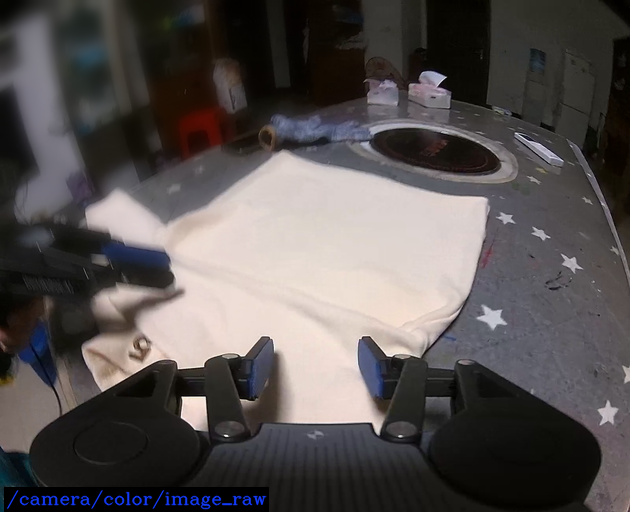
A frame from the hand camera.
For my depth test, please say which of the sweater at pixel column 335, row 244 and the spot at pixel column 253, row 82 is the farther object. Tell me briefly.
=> The spot at pixel column 253, row 82 lies farther out.
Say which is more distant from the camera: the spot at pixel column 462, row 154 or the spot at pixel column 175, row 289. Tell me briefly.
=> The spot at pixel column 462, row 154 lies farther out.
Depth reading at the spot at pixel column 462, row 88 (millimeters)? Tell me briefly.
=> Roughly 3383 mm.
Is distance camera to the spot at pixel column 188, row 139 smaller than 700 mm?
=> No.
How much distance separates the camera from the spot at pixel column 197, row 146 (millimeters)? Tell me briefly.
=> Around 1791 mm.
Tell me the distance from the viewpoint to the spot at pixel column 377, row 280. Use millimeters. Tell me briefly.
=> 212 mm, roughly.
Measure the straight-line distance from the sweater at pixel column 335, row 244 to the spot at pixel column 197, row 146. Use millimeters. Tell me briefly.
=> Close to 1948 mm.
